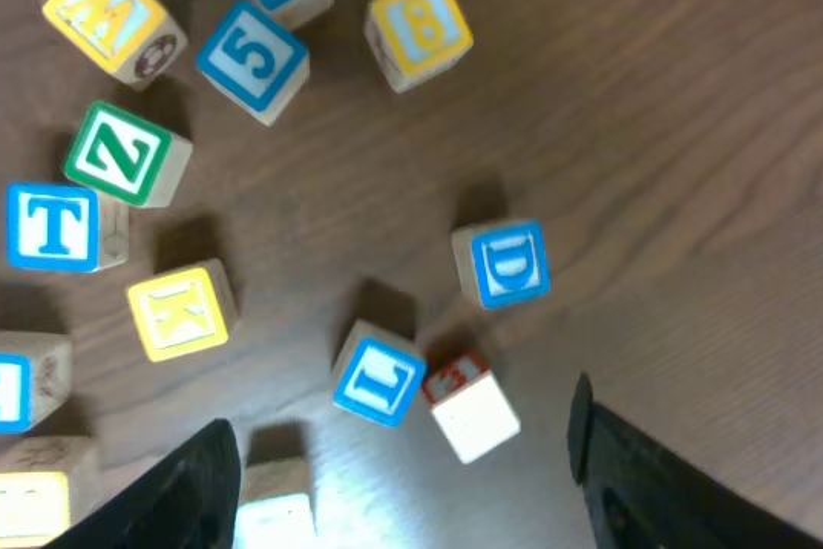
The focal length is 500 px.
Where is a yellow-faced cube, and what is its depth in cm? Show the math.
Location: (181, 302)
Edge pixels: (172, 272), (196, 350)
Size in the image = sqrt((196 - 172)^2 + (350 - 272)^2) = 82 px
Actual size: about 3.1 cm
Depth = focal length * actual size / size in the image = 500 * 3.1 / 82 = 18.9 cm
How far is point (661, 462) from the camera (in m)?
0.070
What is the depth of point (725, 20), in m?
0.244
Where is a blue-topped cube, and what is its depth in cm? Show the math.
Location: (501, 256)
Edge pixels: (494, 225), (510, 304)
Size in the image = sqrt((510 - 494)^2 + (304 - 225)^2) = 81 px
Actual size: about 3.4 cm
Depth = focal length * actual size / size in the image = 500 * 3.4 / 81 = 21.0 cm
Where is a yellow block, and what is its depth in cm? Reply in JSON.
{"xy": [19, 500], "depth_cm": 18.9}
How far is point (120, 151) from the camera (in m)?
0.180
